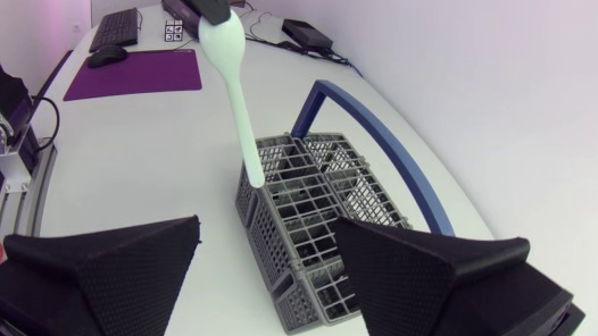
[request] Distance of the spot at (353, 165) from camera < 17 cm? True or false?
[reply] false
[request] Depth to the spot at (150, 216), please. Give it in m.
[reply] Roughly 0.312 m from the viewpoint.
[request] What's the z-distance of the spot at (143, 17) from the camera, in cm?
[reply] Looks like 82.6 cm.
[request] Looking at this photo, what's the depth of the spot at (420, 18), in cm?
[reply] 62.3 cm or so.
